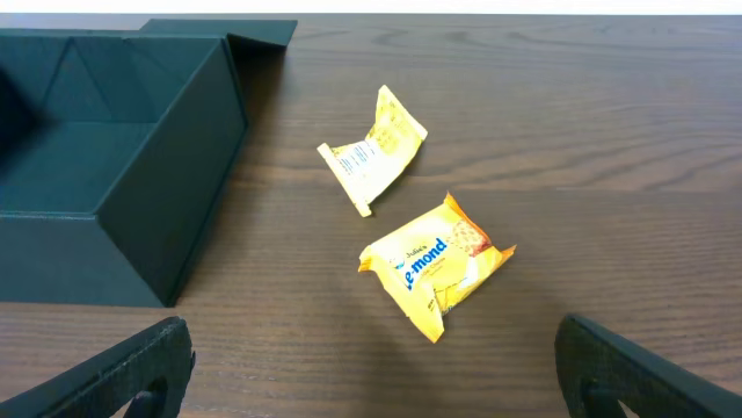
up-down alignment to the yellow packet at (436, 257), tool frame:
down by 0.039 m
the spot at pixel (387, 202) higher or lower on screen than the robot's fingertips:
higher
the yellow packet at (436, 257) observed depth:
0.206 m
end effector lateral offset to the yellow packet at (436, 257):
right by 0.037 m
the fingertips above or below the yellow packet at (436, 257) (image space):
below
